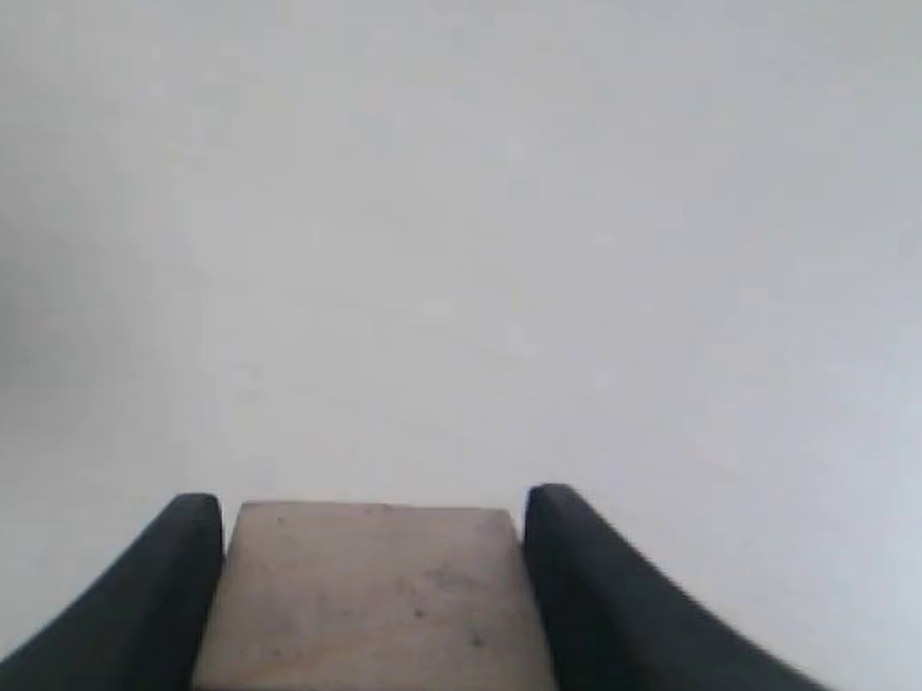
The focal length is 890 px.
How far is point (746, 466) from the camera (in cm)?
19.8
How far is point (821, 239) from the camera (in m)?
0.188
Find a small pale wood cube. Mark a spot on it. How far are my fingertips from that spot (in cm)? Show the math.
Where the fingertips would meet: at (373, 561), depth ≈ 12.0 cm
Small pale wood cube: at (374, 646), depth ≈ 8.0 cm
Ahead = object depth - fingertip depth = 8.0 - 12.0 = -4.0 cm
Right of the fingertips ≈ 0.0 cm
Down from the fingertips ≈ -0.4 cm
Total distance = √(ahead² + right² + down²) = √((-4.0)² + 0.0² + (-0.4)²) = 4.0 cm
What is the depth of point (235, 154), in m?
0.178
